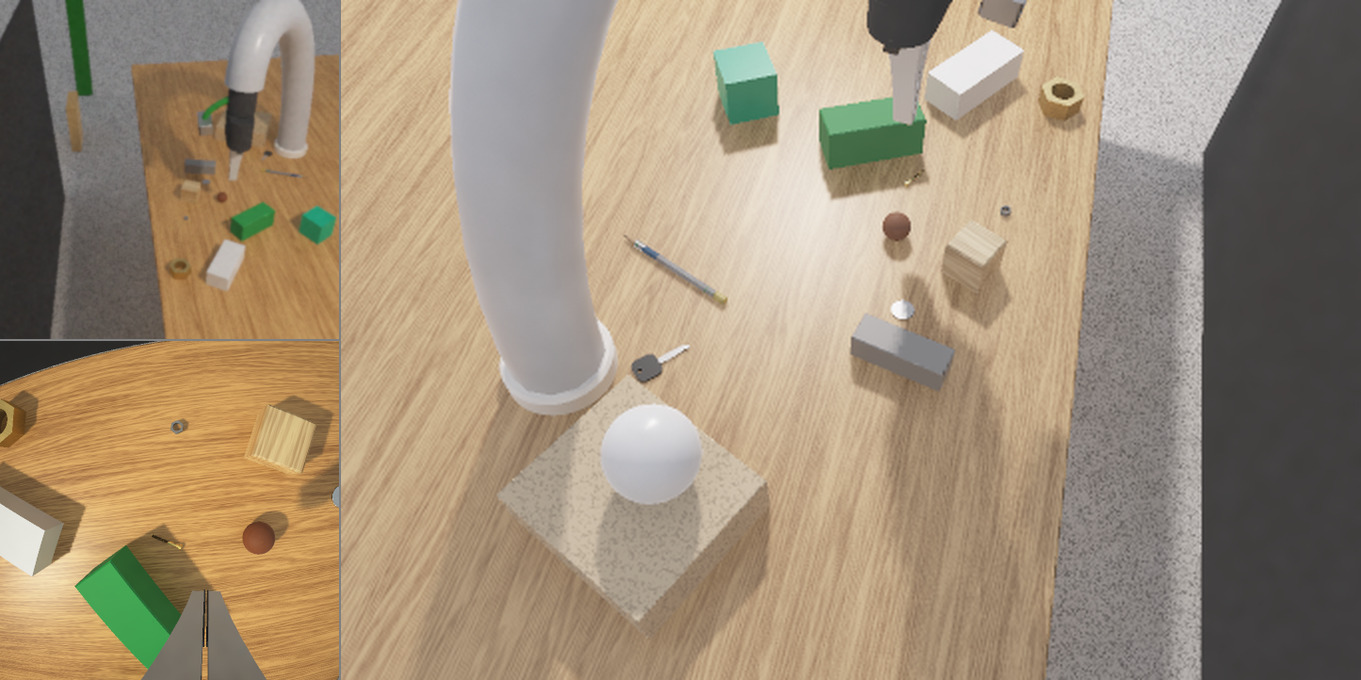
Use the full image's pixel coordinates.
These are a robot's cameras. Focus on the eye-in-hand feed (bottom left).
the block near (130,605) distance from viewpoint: 19.9 centimeters
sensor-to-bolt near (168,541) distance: 23.2 centimeters
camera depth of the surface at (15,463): 24.3 centimeters
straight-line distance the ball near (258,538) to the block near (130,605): 10.7 centimeters
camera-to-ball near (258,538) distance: 20.2 centimeters
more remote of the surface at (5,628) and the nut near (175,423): The surface at (5,628)
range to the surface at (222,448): 22.1 centimeters
